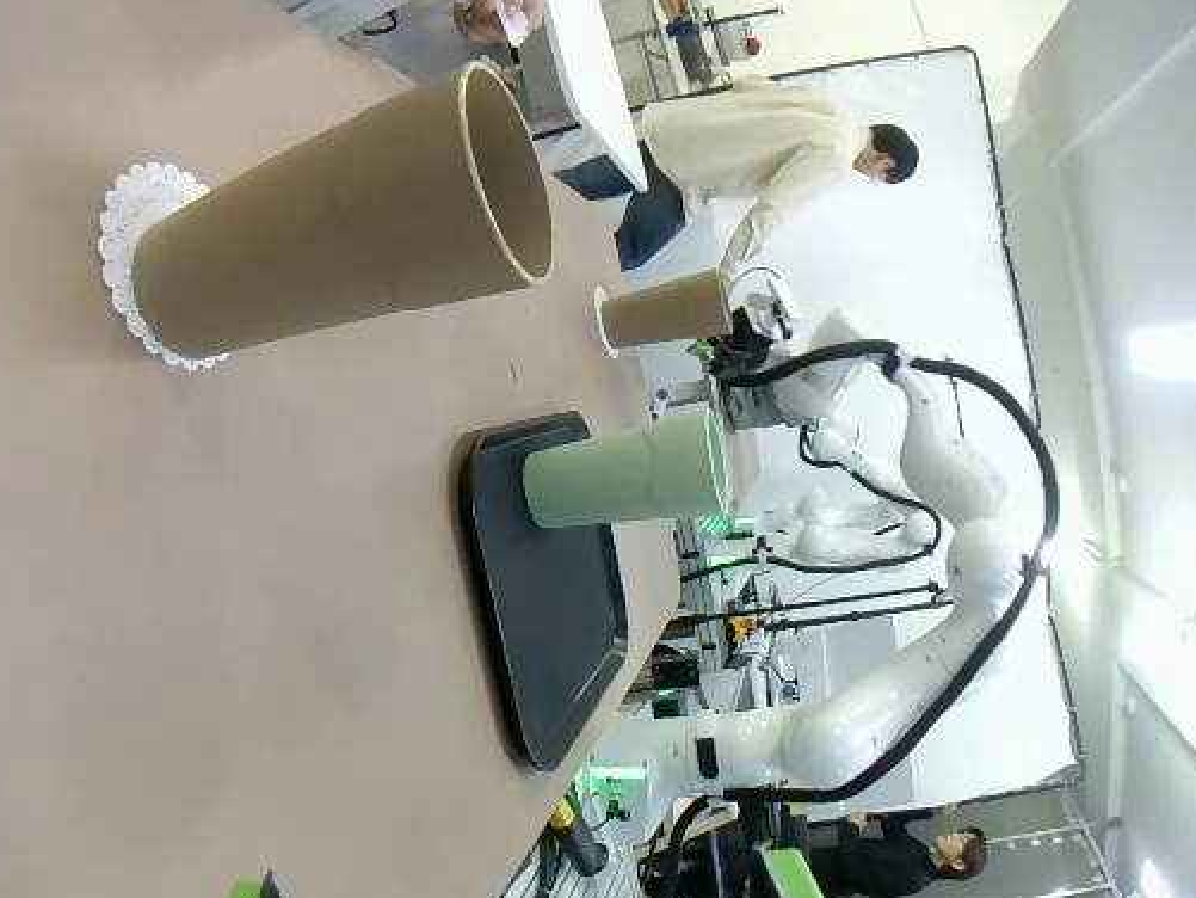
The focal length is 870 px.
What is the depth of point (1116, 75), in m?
2.50
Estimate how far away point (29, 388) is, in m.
0.26
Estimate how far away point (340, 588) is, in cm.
44.1
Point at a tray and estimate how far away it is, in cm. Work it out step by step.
Pixel: (547, 593)
Edge pixels: (511, 425), (581, 733)
Size in pixels = sqrt((581 - 511)^2 + (733 - 425)^2) = 316 px
Physical size: about 26.6 cm
Depth = focal length * physical size / size in pixels = 870 * 26.6 / 316 = 73.2 cm
